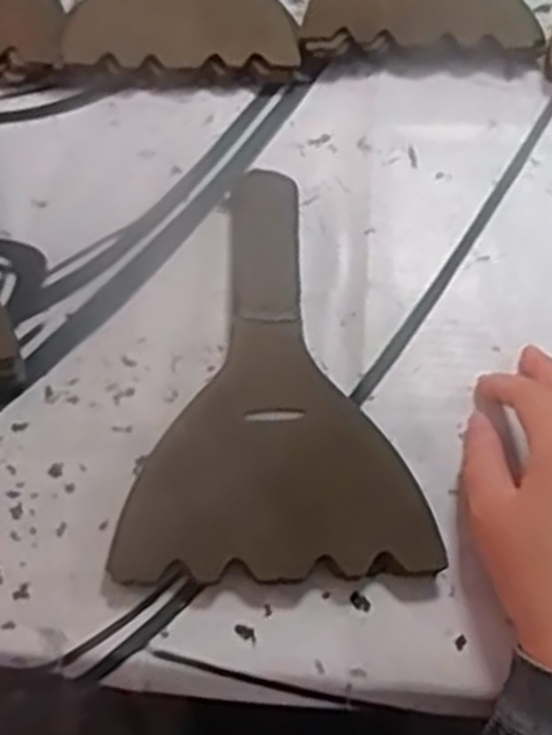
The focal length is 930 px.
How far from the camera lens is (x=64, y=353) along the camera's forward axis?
49.9 centimetres

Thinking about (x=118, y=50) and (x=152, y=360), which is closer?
(x=152, y=360)

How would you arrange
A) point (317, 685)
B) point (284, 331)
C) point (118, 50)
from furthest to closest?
1. point (118, 50)
2. point (284, 331)
3. point (317, 685)

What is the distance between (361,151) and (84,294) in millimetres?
195

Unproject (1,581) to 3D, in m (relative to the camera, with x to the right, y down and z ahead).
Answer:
(-0.127, 0.099, 0.436)

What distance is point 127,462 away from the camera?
0.464 meters

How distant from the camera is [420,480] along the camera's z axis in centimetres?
46.3

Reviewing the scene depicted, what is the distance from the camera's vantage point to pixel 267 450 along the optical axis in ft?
1.449

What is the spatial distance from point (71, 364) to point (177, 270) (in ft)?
0.268

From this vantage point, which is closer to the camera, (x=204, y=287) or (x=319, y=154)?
(x=204, y=287)

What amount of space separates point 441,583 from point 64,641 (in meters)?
0.173

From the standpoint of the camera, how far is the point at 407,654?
1.373ft

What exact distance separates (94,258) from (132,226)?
31 millimetres

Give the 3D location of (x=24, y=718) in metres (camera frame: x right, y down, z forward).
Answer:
(-0.146, 0.202, 0.545)

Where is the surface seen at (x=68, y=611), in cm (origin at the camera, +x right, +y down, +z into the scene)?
(-9.5, 11.1, 42.8)

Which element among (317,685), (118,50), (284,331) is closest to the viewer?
(317,685)

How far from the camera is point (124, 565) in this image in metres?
0.429

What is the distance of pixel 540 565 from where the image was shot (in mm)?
391

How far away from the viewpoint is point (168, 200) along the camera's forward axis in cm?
55.7

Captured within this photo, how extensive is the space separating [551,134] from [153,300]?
273 millimetres

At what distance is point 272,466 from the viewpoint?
0.438 m

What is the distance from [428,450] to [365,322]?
81 millimetres
